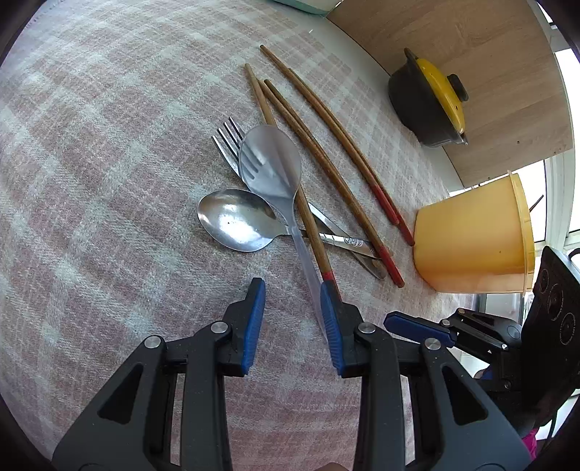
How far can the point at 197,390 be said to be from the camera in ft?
0.15

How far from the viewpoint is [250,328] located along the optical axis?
79mm

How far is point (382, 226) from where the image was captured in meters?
0.20

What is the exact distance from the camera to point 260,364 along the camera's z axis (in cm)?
11.7

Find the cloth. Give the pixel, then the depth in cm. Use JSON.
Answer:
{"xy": [109, 217], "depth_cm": 8.7}

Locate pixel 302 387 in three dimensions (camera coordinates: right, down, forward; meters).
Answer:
(0.008, 0.111, 0.128)

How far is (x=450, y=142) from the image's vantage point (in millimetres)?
273

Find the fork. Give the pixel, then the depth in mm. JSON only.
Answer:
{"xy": [227, 141], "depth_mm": 127}

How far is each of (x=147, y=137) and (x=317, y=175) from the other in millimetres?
122

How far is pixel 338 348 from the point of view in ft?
0.23

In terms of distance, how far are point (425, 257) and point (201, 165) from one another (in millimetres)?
229

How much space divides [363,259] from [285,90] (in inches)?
6.26

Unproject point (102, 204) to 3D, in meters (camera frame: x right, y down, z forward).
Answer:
(-0.098, -0.013, 0.086)

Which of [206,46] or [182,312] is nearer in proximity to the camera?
[182,312]

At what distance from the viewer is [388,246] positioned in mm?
201

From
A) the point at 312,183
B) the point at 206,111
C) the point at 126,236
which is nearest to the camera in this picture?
the point at 126,236

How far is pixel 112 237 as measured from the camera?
87 mm

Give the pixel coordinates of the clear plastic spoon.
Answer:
(276, 170)

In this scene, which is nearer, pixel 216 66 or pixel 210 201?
pixel 210 201

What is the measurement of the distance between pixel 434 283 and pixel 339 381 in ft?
0.55
